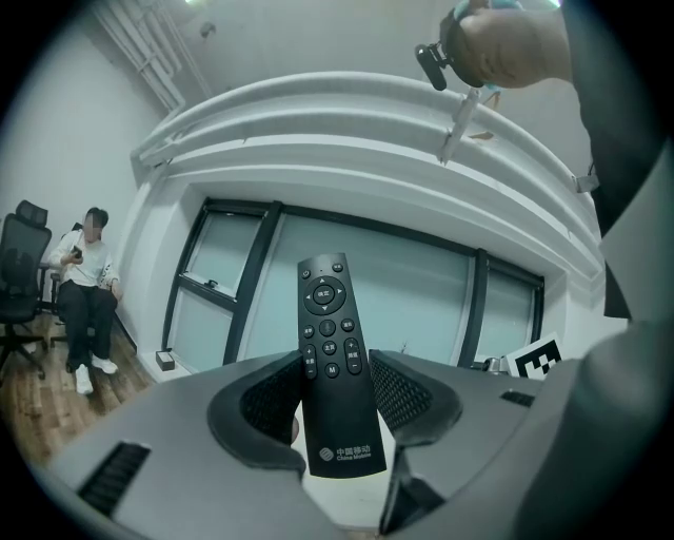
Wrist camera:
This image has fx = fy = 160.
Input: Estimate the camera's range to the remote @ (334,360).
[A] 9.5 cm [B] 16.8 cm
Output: A
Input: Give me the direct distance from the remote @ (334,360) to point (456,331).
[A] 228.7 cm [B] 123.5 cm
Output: B
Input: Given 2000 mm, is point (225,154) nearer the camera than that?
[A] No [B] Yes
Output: B
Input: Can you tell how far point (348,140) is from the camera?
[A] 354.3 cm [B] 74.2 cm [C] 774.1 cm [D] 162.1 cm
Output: B
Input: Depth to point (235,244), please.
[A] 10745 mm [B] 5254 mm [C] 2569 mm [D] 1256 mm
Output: D
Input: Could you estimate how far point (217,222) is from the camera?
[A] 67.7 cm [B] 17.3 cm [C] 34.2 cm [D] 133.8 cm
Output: D
